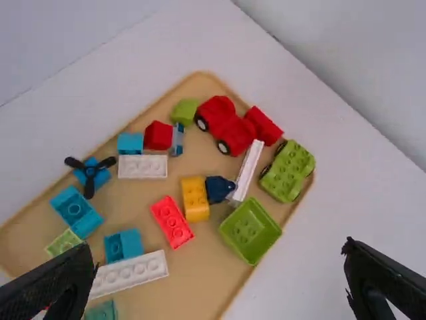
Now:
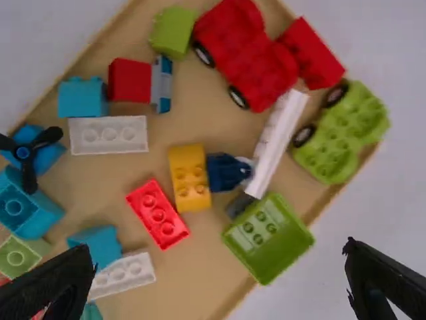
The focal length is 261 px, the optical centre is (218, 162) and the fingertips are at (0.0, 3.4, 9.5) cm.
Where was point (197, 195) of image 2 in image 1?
[201, 204]
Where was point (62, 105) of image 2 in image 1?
[119, 142]
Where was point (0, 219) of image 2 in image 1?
[63, 216]
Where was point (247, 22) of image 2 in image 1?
[227, 107]
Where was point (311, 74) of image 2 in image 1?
[264, 135]
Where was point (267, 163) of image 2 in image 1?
[244, 181]
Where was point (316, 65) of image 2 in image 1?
[266, 130]
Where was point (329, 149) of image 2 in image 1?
[282, 178]
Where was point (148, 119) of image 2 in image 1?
[168, 158]
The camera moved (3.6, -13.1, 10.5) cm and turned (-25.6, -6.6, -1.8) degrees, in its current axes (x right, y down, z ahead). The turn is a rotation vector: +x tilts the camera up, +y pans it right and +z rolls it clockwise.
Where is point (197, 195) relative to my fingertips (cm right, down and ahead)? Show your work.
Same point in image 1: (201, 204)
Lens distortion: small
Without the rotation = (201, 204) rotated by (25.6, 6.6, 1.8) degrees = (232, 85)
Disparity in y = 85 - 195 = -110 px
Pixels from centre = 85 - 162 = -77 px
Depth = (focal length × move down - pixels from centre × move ahead) / disparity = (261 × (-13.1) - (-77) × 10.5) / (-110) = (-3419.1 - (-808.5)) / (-110) = -2610.6 / (-110) = 23.7 cm
Right of the camera = (x - centre x) × depth / focal length = (197 - 218) × 23.7 / 261 = -1.9 cm
Down from the camera = (y - centre y) × depth / focal length = (195 - 162) × 23.7 / 261 = 3.0 cm
Offset = (right, down, depth) - fingertips = (-1.9, 3.0, 23.7) - (0.0, 3.4, 9.5) = (-1.9, -0.4, 14.2) cm
Between the fingers? no
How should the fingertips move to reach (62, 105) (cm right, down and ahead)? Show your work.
Same point in image 1: (119, 142)
Lens distortion: small
Without the rotation = (119, 142) rotated by (25.6, 6.6, 1.8) degrees = (143, 12)
Disparity in y = 12 - 105 = -93 px
Pixels from centre = 12 - 162 = -150 px
Depth = (focal length × move down - pixels from centre × move ahead) / disparity = (261 × (-13.1) - (-150) × 10.5) / (-93) = (-3419.1 - (-1575)) / (-93) = -1844.1 / (-93) = 19.8 cm
Right of the camera ≈ -12.0 cm
Down from the camera ≈ -4.4 cm
Offset = (right, down, depth) - fingertips = (-12.0, -4.4, 19.8) - (0.0, 3.4, 9.5) = (-12.0, -7.8, 10.3) cm
Between the fingers? no
